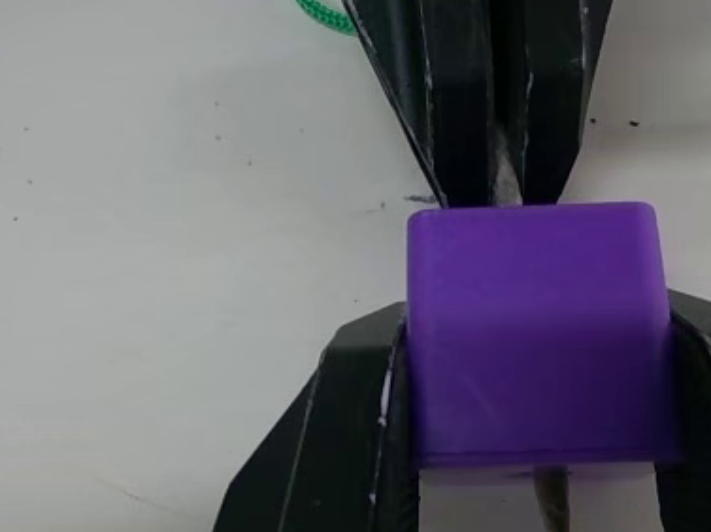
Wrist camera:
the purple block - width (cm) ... 2.9
